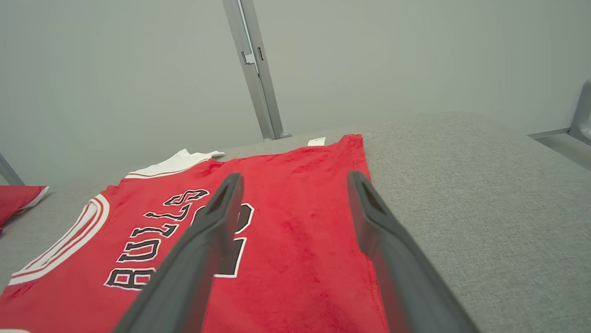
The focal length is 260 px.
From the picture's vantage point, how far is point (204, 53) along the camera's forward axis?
668 millimetres

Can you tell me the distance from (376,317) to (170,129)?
770 millimetres

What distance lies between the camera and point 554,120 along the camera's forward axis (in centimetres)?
77.3

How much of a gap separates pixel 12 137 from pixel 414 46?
4.134 feet

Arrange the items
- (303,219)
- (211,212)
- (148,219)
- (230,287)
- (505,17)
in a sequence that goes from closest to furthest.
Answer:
(211,212), (230,287), (303,219), (148,219), (505,17)

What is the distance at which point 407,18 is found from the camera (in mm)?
635

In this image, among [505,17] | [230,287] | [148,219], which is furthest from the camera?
[505,17]

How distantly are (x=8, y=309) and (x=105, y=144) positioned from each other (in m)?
0.67

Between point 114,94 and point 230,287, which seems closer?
point 230,287

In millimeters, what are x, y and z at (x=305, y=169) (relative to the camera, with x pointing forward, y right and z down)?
(347, 14, 4)

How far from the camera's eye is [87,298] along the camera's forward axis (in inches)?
9.34

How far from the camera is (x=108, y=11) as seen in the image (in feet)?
2.02

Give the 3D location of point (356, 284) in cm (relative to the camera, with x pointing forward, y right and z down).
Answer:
(20.4, 4.7, 9.0)

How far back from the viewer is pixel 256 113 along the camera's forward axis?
755mm

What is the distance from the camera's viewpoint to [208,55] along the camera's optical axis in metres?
0.67

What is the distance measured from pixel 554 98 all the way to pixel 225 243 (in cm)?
102.6

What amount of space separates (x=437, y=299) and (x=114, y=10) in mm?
846

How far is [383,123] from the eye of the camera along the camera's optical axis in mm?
461

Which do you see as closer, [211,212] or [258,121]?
[211,212]

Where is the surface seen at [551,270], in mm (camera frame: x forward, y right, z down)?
(196, 191, 77)

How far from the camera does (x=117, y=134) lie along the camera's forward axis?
2.581 feet

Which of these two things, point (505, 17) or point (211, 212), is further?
point (505, 17)

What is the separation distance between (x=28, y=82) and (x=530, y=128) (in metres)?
1.50
